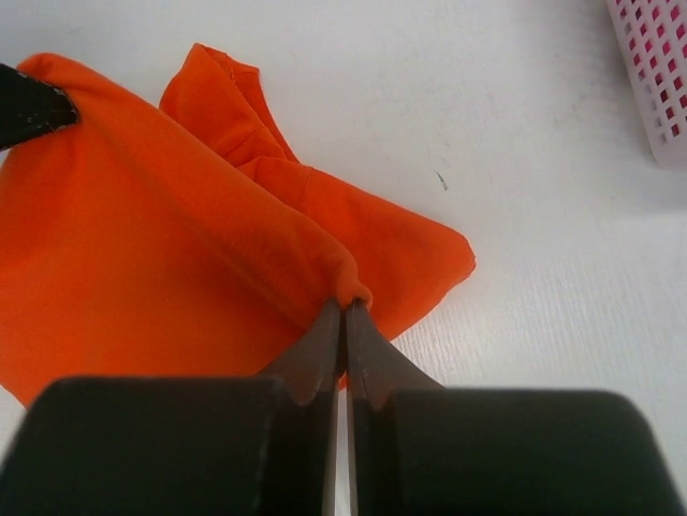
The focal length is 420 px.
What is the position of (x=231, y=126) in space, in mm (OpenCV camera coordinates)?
(-72, -82, 260)

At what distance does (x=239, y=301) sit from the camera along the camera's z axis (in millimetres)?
199

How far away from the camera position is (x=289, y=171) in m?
0.251

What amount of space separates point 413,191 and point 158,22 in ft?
0.732

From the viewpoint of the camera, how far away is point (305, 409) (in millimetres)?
39

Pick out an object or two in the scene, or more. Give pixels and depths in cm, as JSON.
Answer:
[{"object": "orange t-shirt", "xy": [160, 281], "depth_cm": 20.5}]

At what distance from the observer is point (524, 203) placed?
26.8cm

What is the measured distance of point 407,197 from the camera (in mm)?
267

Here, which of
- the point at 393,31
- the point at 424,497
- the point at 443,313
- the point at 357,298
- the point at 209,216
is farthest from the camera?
the point at 393,31

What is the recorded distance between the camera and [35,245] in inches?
7.94

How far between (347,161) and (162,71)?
148 mm

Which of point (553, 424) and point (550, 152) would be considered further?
point (550, 152)

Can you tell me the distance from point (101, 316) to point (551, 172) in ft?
0.914

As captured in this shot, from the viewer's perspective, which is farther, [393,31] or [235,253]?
[393,31]

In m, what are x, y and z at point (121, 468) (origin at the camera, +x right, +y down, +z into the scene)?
(-0.016, 0.015, 0.028)

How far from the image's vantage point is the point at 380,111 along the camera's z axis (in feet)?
0.910

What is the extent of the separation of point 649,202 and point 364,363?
27.2cm

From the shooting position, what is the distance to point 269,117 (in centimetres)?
27.1
